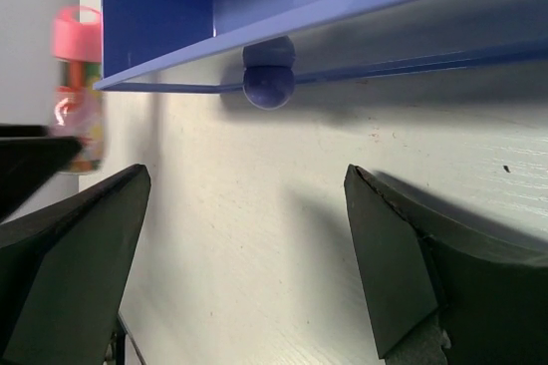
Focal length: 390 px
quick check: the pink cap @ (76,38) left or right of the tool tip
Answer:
left
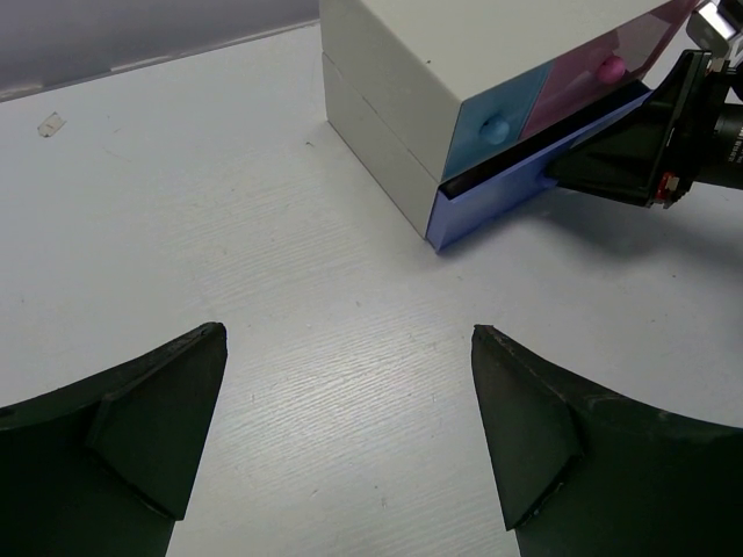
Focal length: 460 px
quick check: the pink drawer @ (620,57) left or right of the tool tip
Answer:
right
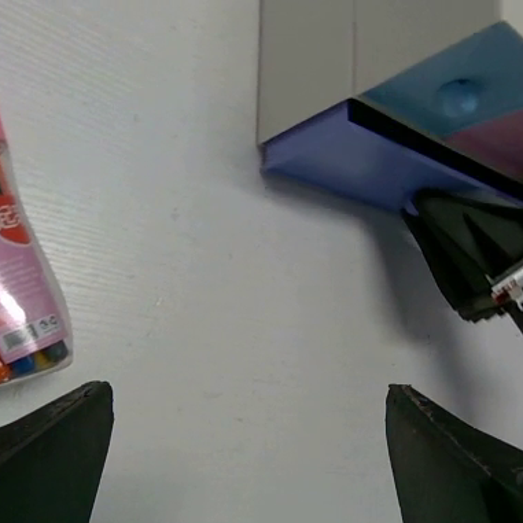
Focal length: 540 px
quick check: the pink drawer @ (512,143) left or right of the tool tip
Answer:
right
